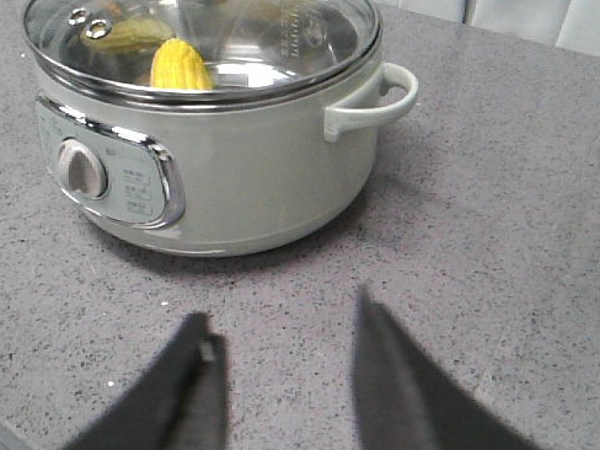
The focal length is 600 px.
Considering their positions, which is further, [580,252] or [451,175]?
[451,175]

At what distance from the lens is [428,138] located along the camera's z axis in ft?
1.798

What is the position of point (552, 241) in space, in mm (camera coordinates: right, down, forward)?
(183, 12, 453)

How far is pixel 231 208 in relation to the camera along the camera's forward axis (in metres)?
0.372

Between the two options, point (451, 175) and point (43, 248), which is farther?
point (451, 175)

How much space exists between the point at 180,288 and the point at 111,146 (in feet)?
0.370

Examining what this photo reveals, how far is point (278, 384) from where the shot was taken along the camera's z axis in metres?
0.359

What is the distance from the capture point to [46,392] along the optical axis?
35.0 cm

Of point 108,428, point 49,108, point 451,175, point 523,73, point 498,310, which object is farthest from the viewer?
point 523,73

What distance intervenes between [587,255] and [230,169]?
26.6 cm

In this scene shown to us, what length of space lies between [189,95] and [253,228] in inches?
3.98

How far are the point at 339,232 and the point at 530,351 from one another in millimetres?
149

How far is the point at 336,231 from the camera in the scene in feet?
1.491

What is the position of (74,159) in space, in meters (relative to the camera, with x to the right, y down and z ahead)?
(-0.134, -0.039, 0.354)

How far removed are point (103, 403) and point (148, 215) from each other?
0.110 metres

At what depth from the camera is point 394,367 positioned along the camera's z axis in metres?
0.090

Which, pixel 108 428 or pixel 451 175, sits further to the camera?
pixel 451 175

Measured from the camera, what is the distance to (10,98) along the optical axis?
22.97 inches

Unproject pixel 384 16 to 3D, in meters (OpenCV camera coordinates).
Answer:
(0.104, -0.257, 0.741)

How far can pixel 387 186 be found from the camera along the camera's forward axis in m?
0.496

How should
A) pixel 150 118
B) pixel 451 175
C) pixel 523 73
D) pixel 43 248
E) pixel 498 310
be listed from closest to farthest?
pixel 150 118 → pixel 498 310 → pixel 43 248 → pixel 451 175 → pixel 523 73

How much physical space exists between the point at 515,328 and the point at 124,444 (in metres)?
0.359

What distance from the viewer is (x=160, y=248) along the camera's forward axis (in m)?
0.398
